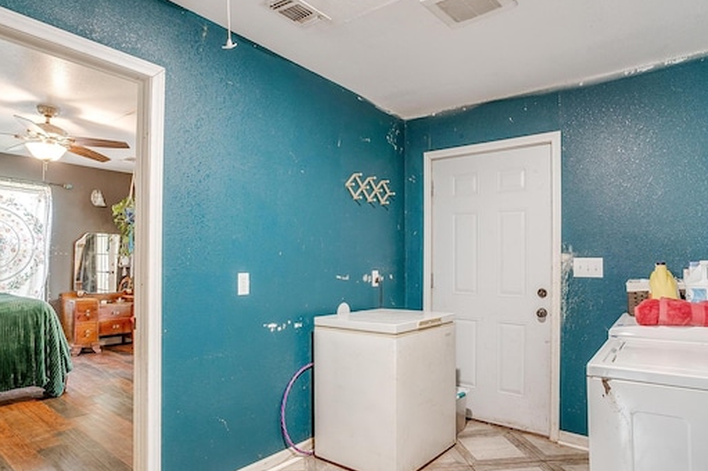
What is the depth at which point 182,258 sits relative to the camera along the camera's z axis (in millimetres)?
1986

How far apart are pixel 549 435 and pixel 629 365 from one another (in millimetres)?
1780

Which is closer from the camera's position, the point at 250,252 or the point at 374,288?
the point at 250,252

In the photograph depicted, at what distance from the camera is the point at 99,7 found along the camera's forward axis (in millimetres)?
1747

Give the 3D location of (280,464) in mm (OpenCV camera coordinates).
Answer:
(-415, 1297, 2365)

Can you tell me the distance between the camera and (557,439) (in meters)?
2.69

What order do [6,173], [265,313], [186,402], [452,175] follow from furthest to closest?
[6,173] > [452,175] > [265,313] > [186,402]

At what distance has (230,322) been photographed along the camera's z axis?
7.13 ft

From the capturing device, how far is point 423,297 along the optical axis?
3.38 m

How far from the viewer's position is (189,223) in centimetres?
202

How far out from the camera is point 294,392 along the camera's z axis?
8.22 ft

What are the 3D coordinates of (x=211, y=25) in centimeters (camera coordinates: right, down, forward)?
(-70, -102, 216)

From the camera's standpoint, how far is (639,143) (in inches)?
101

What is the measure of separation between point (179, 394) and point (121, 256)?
4.83 metres

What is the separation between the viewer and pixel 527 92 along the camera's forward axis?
297 cm

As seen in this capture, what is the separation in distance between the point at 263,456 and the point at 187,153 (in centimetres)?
164

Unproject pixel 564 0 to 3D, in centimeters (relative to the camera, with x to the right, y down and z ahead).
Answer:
(93, -103, 196)

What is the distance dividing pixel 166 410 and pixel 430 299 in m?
2.08

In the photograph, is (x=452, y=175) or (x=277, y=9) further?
(x=452, y=175)

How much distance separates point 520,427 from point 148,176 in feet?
9.02

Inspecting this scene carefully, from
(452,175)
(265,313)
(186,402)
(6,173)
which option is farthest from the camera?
(6,173)

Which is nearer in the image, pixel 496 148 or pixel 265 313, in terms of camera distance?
pixel 265 313

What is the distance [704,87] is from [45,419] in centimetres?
476
